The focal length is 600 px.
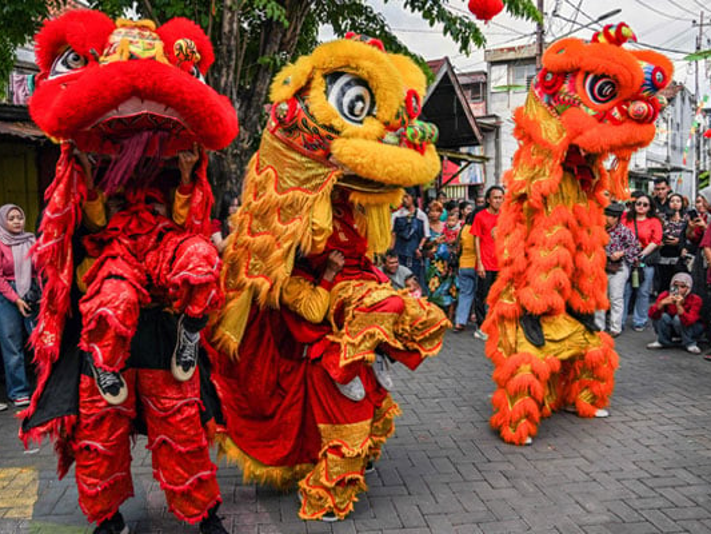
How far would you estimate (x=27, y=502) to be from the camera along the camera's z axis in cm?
331

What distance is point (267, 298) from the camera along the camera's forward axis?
9.78 feet

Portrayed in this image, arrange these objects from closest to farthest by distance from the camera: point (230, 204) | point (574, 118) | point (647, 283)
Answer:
1. point (574, 118)
2. point (230, 204)
3. point (647, 283)

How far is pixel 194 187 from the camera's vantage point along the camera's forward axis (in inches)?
110

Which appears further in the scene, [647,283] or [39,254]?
[647,283]

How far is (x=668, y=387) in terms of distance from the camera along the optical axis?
5.67m

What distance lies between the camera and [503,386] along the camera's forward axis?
13.6 ft

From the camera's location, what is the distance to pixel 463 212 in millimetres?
10808

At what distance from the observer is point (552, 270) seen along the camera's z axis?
4090 millimetres

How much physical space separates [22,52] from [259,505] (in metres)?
15.2

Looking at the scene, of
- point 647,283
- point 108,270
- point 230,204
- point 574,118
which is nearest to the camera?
point 108,270

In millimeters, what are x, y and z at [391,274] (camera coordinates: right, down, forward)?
(393, 80, 6624)

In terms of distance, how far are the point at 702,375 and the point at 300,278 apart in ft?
16.1

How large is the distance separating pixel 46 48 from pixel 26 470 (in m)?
2.67

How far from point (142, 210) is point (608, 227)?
657 cm

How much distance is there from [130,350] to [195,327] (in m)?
0.33

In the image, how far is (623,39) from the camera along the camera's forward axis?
4.17 metres

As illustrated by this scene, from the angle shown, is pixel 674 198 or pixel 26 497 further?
pixel 674 198

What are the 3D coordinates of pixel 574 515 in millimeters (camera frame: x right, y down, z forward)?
(1136, 1294, 3173)

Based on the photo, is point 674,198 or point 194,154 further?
point 674,198

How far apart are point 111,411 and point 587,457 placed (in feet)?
9.80

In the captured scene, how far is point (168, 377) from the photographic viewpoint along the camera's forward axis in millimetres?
2628

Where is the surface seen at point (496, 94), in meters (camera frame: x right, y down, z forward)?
(6.69, -8.19, 28.77)
